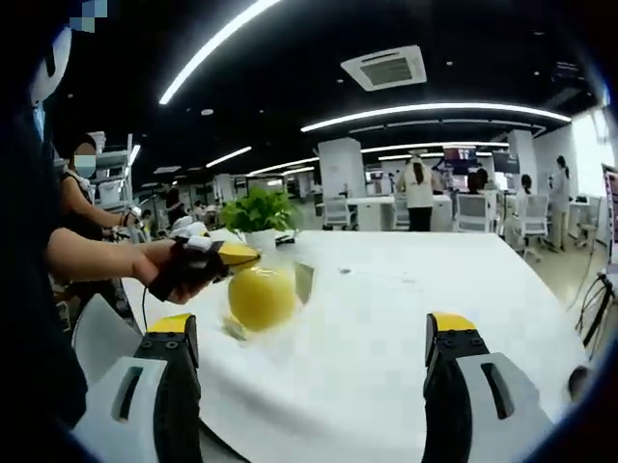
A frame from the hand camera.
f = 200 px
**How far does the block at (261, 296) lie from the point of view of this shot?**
roughly 20.6 cm

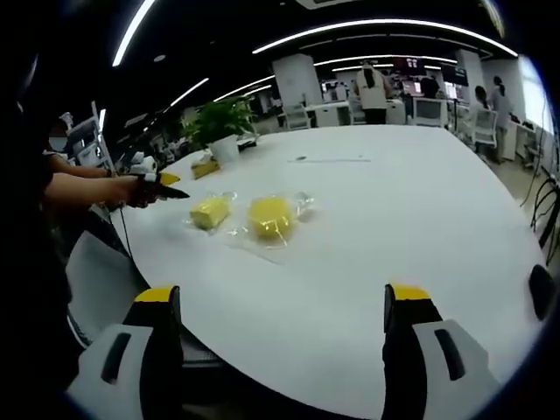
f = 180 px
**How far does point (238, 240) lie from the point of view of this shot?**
roughly 34.1 cm

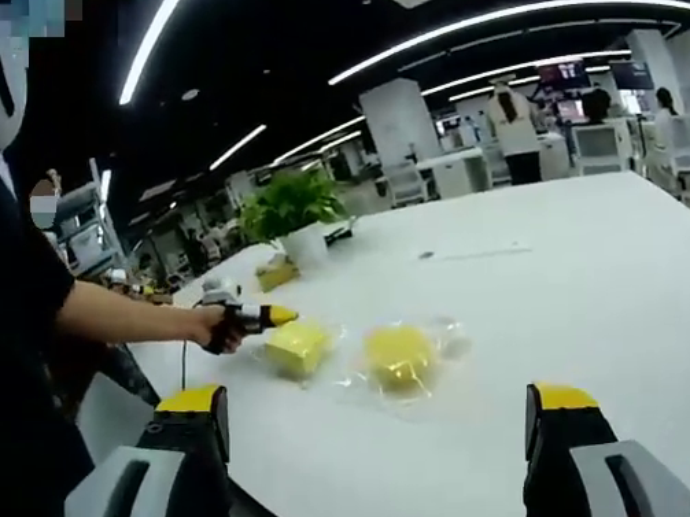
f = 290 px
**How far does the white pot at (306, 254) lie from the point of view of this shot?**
roughly 93.2 cm

